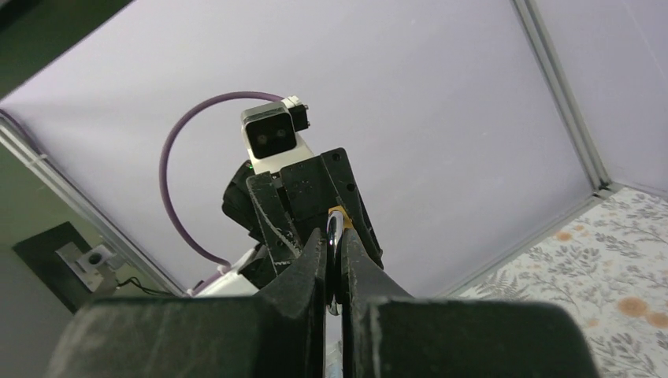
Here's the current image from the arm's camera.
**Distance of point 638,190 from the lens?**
roughly 29.9 inches

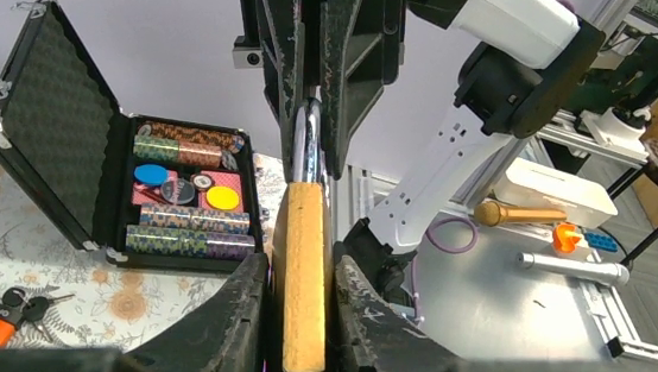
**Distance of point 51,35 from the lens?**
roughly 26.0 inches

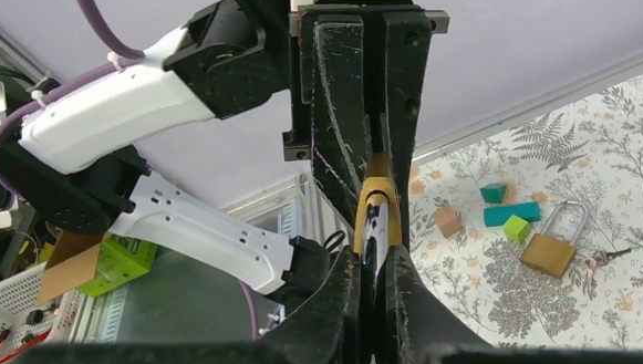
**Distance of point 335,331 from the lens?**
roughly 3.1 inches

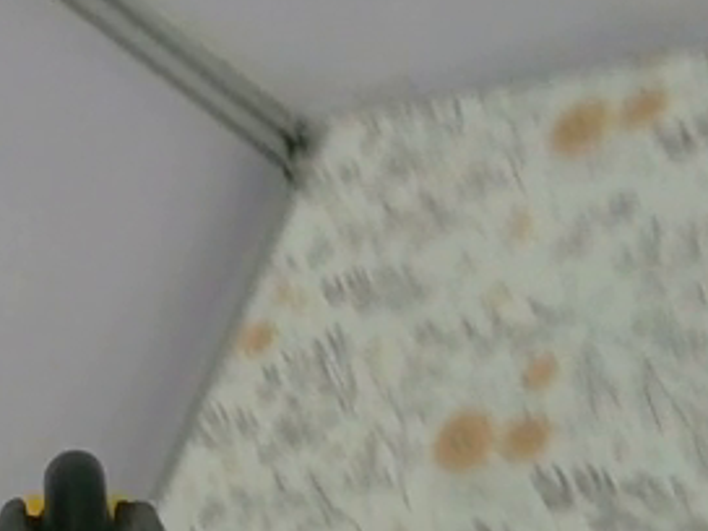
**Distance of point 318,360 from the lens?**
roughly 30.2 inches

